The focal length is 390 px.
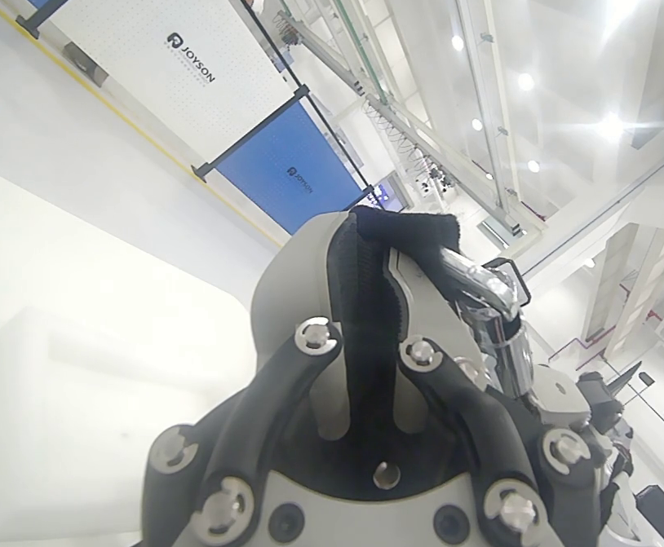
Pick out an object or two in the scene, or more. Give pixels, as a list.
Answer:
- lock (489, 301)

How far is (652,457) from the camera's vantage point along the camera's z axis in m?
5.549

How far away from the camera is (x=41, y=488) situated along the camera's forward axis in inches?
11.42

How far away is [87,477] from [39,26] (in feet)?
10.453

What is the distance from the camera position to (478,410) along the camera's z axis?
79mm

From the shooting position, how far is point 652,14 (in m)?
2.713

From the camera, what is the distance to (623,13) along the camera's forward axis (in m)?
2.929

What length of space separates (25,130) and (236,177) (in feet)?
5.445

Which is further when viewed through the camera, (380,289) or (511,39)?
(511,39)

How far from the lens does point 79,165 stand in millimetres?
1956

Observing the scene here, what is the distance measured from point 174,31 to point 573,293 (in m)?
6.785

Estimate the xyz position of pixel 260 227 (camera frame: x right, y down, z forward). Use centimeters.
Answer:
(-70.6, -46.5, 396.5)

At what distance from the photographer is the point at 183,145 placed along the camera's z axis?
3336mm

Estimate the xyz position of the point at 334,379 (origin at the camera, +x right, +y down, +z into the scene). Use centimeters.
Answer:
(0.1, 2.6, 9.7)

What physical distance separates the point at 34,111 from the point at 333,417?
2421 millimetres

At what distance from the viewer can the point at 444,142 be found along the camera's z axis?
6.201m

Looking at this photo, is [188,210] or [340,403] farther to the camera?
[188,210]

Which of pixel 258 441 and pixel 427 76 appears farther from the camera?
pixel 427 76
